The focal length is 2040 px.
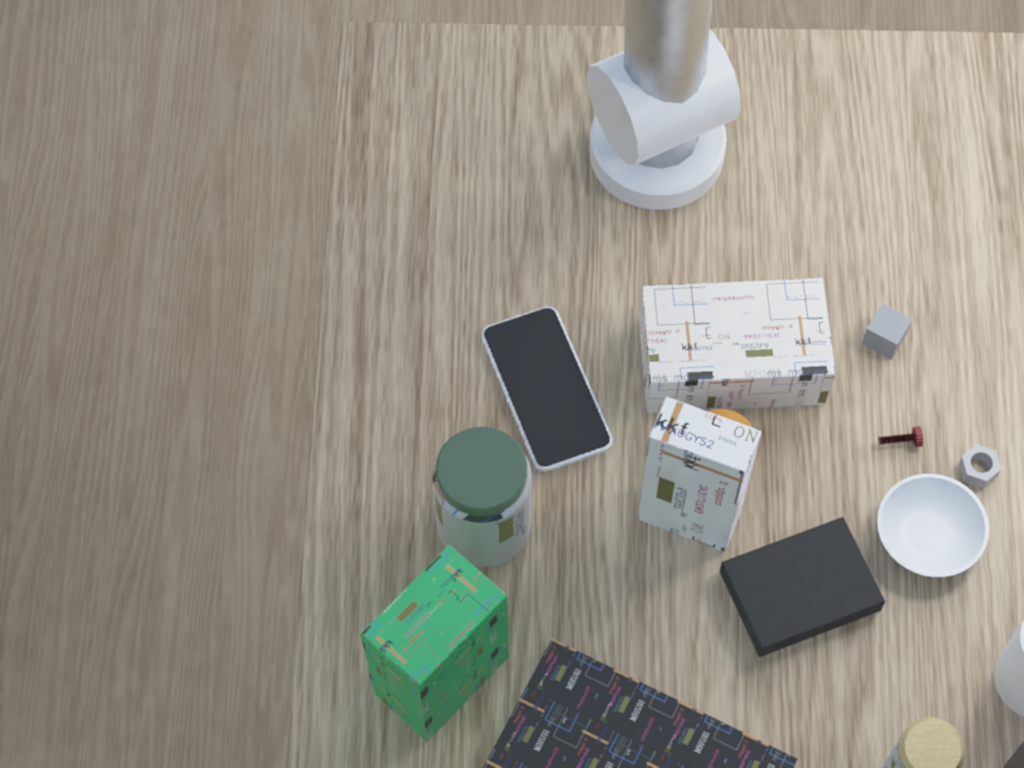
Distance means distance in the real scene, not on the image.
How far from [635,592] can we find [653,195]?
39.7 cm

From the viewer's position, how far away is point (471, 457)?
5.704ft

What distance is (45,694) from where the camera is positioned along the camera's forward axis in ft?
8.235

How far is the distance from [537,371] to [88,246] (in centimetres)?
108.0

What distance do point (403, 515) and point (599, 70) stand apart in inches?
17.74

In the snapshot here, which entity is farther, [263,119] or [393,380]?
[263,119]

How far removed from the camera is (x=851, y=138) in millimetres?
2031

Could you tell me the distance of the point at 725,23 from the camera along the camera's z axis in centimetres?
294.5

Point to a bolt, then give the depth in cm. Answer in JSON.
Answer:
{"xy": [908, 437], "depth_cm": 187.3}

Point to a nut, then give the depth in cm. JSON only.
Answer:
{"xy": [984, 457], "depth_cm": 186.9}

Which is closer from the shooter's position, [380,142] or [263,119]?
[380,142]

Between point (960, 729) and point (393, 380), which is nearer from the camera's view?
point (960, 729)

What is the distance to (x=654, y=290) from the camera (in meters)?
1.883

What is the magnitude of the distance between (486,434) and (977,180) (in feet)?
1.965

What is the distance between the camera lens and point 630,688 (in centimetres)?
176.3

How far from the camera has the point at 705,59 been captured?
1860mm

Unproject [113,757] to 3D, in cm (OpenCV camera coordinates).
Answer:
(-48.4, 45.4, 247.5)

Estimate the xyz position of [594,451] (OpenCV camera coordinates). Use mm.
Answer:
(76, 62, 1874)

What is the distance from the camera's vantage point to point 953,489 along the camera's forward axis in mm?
1844
